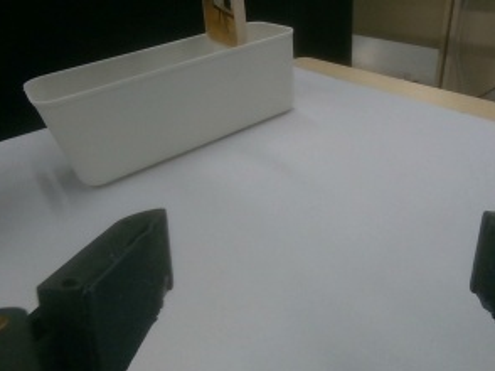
**how long is the white bin located at (135, 107)**
0.253 m.

**Checking: how far is the white bin located at (135, 107) from my camera right now?**
0.344 m.

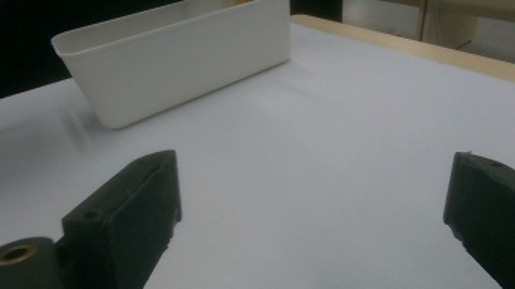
**Checking: how far is the white bin located at (148, 58) from my camera right now?**
0.342 m.

